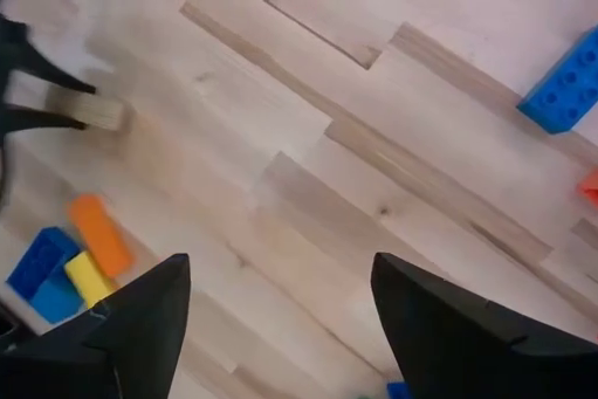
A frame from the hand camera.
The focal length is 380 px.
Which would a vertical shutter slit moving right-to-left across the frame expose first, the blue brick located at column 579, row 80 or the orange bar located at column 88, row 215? the blue brick
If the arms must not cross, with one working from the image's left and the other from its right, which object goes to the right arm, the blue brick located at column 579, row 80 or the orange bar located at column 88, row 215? the blue brick
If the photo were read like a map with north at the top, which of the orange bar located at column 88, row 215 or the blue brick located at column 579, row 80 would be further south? the orange bar
